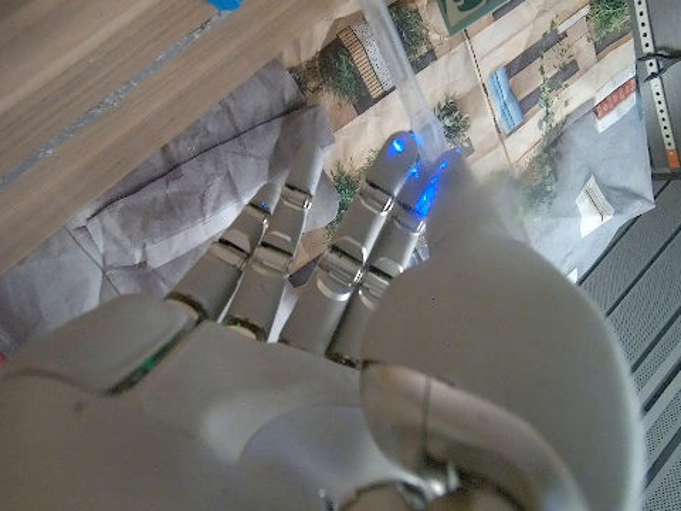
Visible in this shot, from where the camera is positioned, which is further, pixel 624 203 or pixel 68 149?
pixel 624 203

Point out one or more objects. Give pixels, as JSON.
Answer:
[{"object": "tube", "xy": [403, 78]}]

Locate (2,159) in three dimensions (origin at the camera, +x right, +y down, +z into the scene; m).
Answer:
(-0.239, -0.062, 0.210)

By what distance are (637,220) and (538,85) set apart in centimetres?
163.3

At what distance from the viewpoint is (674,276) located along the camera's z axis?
59.85 inches

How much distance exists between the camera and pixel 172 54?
268mm

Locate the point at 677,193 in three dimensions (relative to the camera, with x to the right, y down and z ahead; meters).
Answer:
(1.805, -0.303, 1.855)

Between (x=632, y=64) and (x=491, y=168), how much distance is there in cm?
50.9

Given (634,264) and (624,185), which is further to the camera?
(634,264)

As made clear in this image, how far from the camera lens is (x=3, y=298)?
441 mm

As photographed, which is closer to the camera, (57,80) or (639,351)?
(57,80)

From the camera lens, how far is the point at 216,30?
0.964 ft

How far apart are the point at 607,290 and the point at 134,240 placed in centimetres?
201.8

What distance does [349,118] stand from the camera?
58.5 cm

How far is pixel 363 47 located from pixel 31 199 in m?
0.54

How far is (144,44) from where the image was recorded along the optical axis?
225 mm

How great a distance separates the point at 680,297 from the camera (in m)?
1.44

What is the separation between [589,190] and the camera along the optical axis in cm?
86.1
